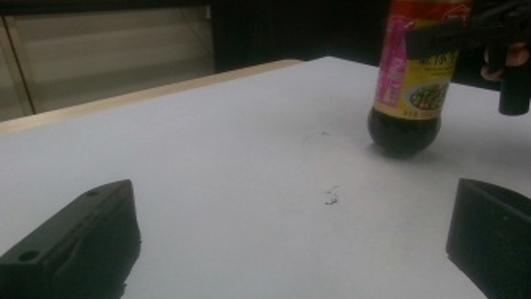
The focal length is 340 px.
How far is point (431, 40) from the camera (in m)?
0.253
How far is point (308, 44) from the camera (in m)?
1.138
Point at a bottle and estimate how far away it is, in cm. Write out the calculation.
Location: (426, 2)
Edges: (381, 58), (450, 72)
Span in pixels = √((450 - 381)² + (72 - 58)²) = 70 px
Actual span ≈ 5.6 cm
Depth = focal length · actual span / span in pixels = 340 · 5.6 / 70 = 27.2 cm
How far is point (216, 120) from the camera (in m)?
0.399
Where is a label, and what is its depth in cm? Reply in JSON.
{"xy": [412, 81], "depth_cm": 28.1}
